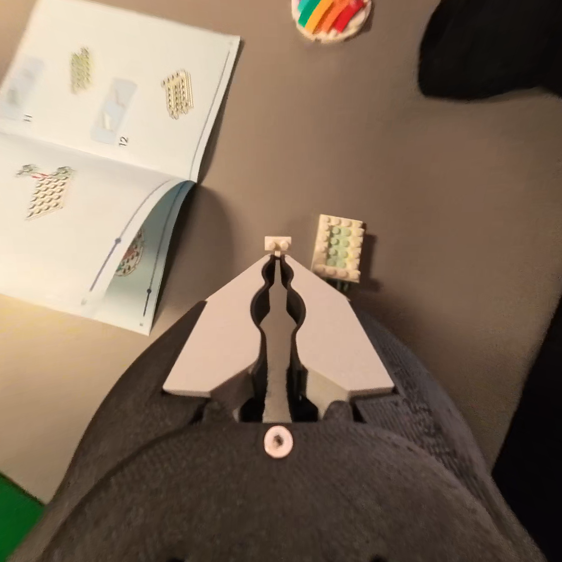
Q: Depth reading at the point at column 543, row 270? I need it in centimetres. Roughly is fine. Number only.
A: 18
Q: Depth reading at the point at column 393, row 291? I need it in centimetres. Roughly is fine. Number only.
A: 18
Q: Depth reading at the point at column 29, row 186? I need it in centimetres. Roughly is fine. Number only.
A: 14
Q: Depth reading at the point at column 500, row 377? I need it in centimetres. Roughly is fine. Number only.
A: 17
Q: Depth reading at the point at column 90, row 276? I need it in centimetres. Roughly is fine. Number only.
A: 12
